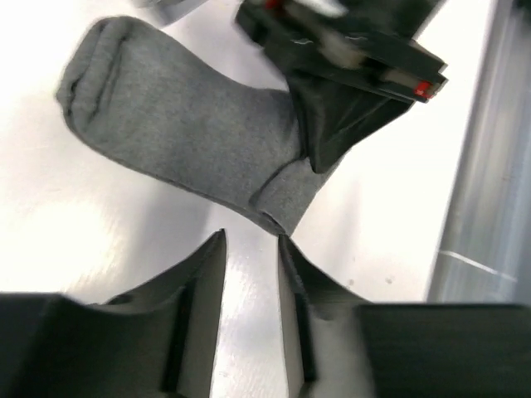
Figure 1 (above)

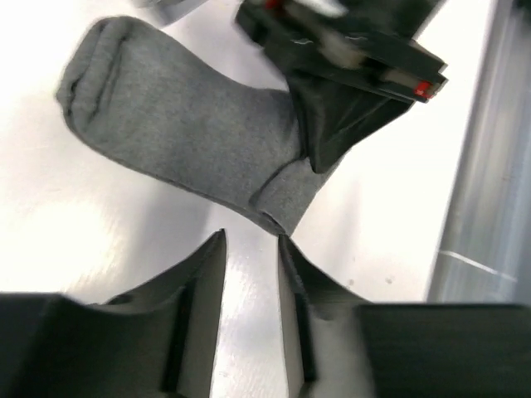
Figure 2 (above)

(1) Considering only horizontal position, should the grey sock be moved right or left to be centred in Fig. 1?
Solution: right
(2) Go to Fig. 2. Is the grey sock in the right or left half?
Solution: left
